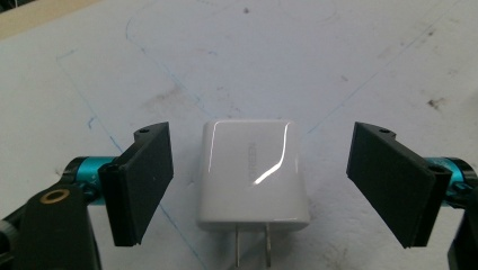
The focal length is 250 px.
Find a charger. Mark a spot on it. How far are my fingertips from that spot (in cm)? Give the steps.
Where the fingertips would meet: pixel (260, 151), depth ≈ 11.4 cm
Charger: pixel (253, 197), depth ≈ 10.4 cm
Ahead = object depth − fingertip depth = 10.4 − 11.4 = -1.0 cm
Right of the fingertips ≈ -0.4 cm
Down from the fingertips ≈ 1.9 cm
Straight-line distance = √(ahead² + right² + down²) = √((-1.0)² + (-0.4)² + 1.9²) = 2.2 cm
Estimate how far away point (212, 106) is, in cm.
15.7
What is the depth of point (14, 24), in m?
0.196
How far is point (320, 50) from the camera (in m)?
0.184
